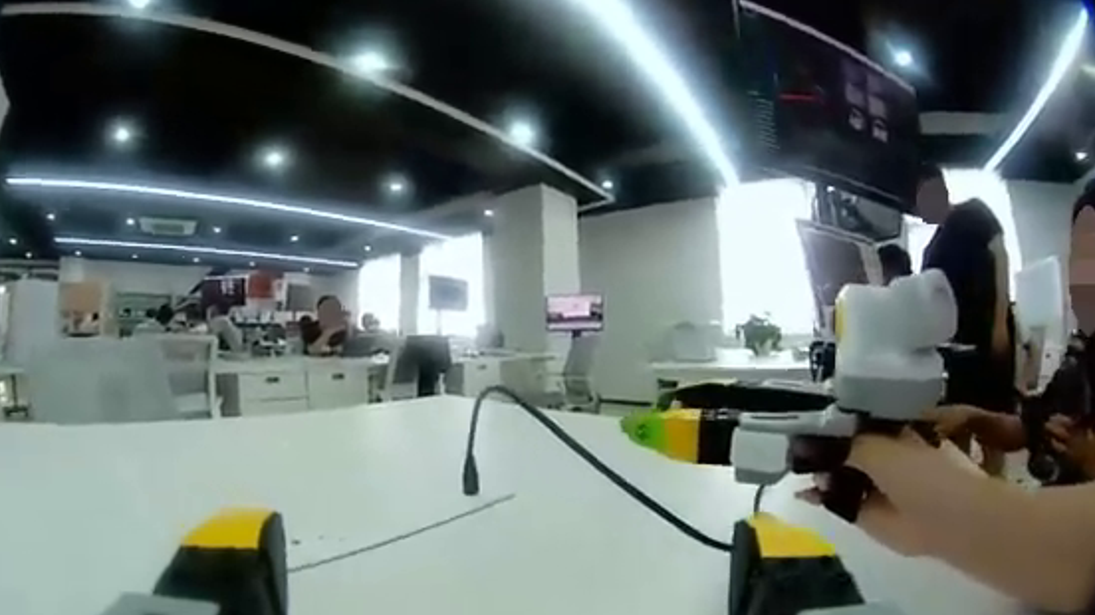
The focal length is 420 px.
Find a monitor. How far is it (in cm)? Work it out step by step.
Pixel: (578, 310)
Endpoints: (546, 312), (604, 312)
Apparent span = 604 − 546 = 58 px
True span ≈ 60.0 cm
Depth = focal length × true span ÷ apparent span = 420 × 60.0 ÷ 58 = 434.5 cm
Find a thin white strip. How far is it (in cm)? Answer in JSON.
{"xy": [415, 96], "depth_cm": 269.7}
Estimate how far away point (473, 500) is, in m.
0.407
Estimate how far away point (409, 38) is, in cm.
238.1
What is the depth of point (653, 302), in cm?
493.2
